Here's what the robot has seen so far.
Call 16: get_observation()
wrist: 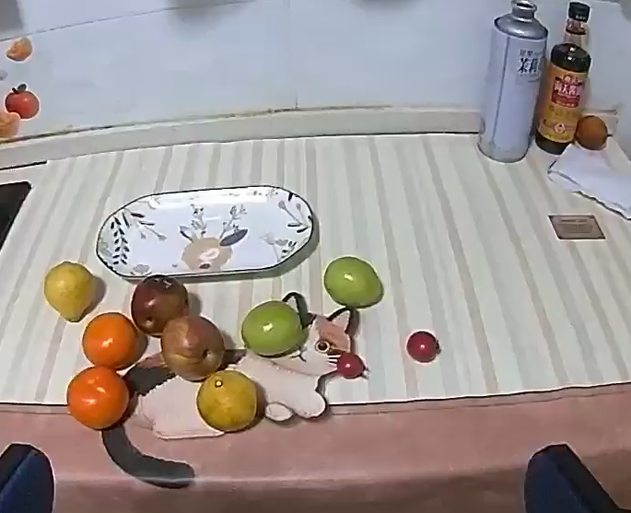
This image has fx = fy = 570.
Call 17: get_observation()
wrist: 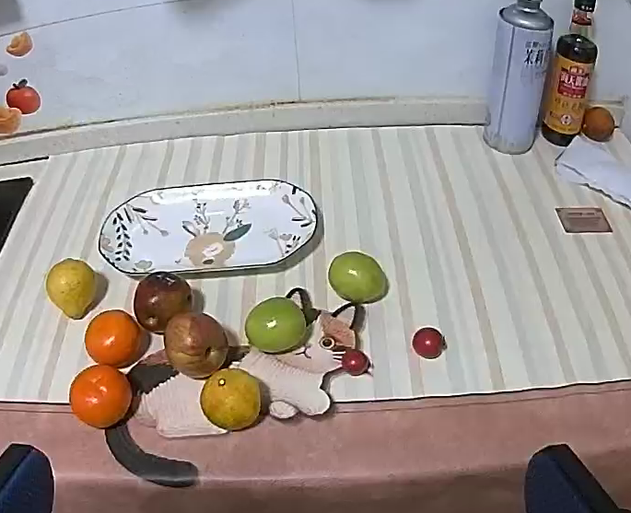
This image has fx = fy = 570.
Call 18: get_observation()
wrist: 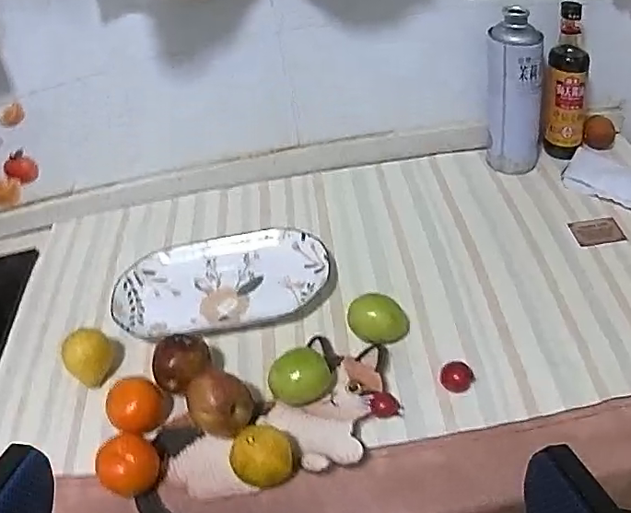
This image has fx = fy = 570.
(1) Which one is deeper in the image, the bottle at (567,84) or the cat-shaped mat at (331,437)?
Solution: The bottle, by depth.
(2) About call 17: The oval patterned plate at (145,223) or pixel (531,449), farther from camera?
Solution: The oval patterned plate at (145,223) is deeper.
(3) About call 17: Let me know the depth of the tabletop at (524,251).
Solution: Around 27.5 inches.
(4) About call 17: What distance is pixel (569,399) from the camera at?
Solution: Close to 21.5 inches.
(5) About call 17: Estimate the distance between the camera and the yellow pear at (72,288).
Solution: The camera is 24.4 inches from the yellow pear at (72,288).
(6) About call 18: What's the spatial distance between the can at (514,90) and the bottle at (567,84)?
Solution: I'd say 3.9 inches.
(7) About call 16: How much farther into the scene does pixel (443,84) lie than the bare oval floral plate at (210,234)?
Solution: Something like 4.7 inches.
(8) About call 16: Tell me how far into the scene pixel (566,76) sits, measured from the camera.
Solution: The depth is 30.3 inches.
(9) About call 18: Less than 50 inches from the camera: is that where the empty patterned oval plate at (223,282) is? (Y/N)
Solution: Y.
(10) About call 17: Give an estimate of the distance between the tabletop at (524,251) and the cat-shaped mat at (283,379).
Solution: About 13.7 inches.
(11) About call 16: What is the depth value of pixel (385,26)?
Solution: Close to 31.1 inches.
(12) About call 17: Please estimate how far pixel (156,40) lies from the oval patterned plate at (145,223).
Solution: About 11.0 inches apart.
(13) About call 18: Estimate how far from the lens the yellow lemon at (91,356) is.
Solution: About 24.0 inches.
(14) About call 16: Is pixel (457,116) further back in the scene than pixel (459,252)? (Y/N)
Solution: Y.
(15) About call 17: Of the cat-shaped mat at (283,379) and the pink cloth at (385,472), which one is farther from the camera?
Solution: That's the cat-shaped mat.
